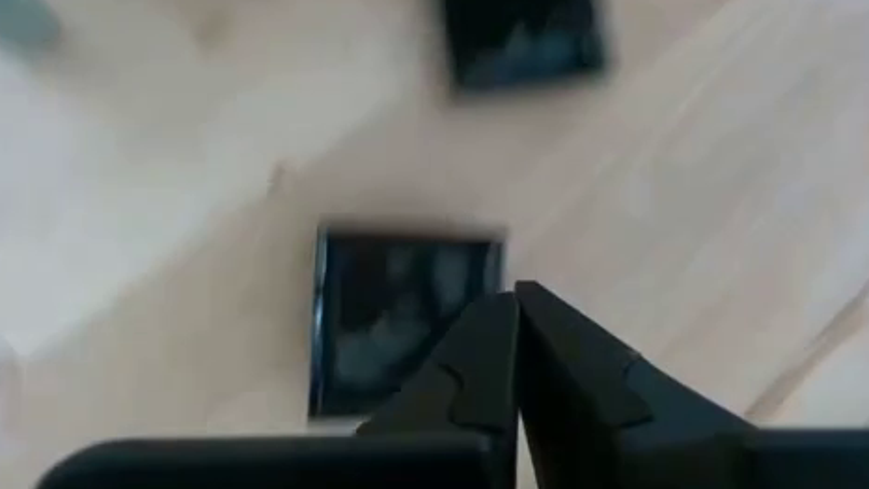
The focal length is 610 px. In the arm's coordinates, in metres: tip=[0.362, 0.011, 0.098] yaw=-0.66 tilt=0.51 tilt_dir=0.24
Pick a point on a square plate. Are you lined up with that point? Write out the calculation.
Square plate: pixel (390, 312)
Spot straight below the gripper: (391, 268)
Offset right in the picture: about 0.000 m
Offset up in the picture: about -0.015 m
Picture right, in the arm's axes = (cos(yaw), sin(yaw)) = (cos(-0.66), sin(-0.66)) = (0.790, -0.613)
Picture up, in the arm's axes = (-sin(yaw), cos(yaw)) = (0.613, 0.790)
Move = offset right * picture right + offset up * picture up = 0.000 * (0.790, -0.613) + (-0.015) * (0.613, 0.790) = (-0.009, -0.012) m
New position = tip + move = (0.362, 0.011) + (-0.009, -0.012) = (0.353, -0.001) m
Distance to move = sqrt((-0.009)^2 + (-0.012)^2) = 0.015 m
Lined up (within 0.02 m)? 0.015 < 0.02, so yes
